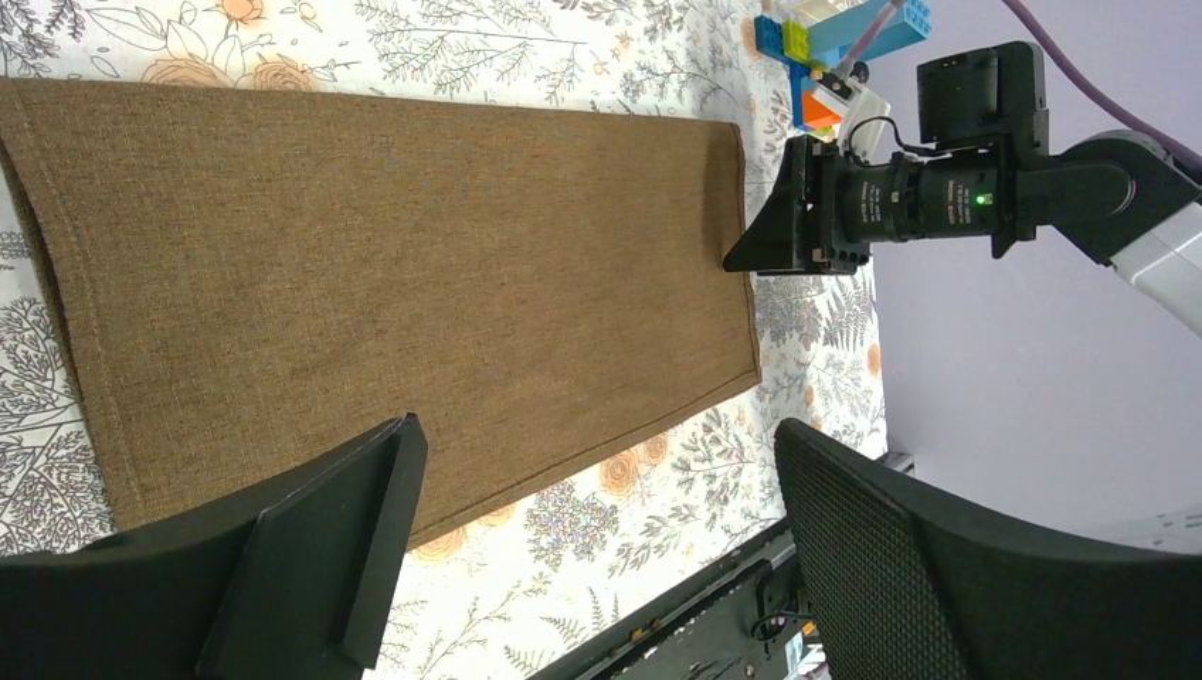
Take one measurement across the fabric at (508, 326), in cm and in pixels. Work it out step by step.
Actual size: about 48.0 cm
Edges: (57, 302), (755, 340)
Size in pixels = sqrt((755 - 57)^2 + (340 - 302)^2) = 699 px
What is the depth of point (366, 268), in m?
0.315
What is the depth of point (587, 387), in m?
0.420
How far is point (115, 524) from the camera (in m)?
0.241
